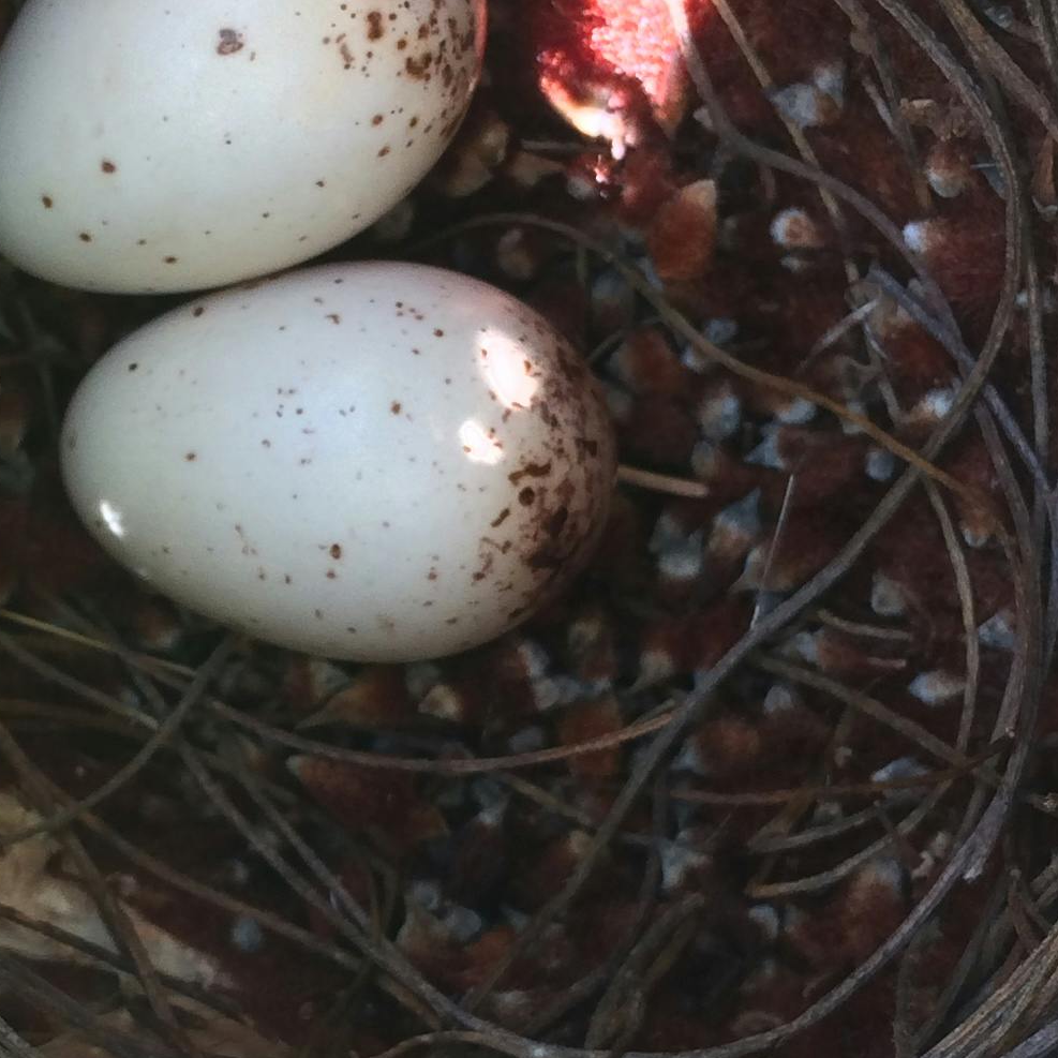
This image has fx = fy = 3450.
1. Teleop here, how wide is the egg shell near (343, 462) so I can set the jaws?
1.3 cm.
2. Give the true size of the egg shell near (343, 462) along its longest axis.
1.8 cm.
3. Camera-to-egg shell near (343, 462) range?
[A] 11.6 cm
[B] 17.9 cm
[A]
